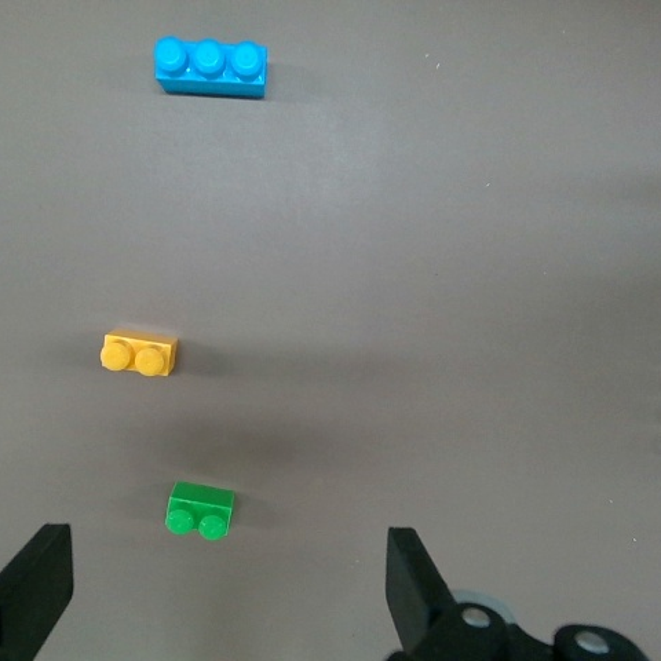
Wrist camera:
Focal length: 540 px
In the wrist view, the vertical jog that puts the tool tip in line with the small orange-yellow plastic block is two centimetres up.
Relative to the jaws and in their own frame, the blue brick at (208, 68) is four centimetres to the left, twenty-six centimetres up and thirty centimetres forward.
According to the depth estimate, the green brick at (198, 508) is fifty-three centimetres from the camera.
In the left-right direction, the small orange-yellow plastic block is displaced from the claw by ten centimetres to the left.
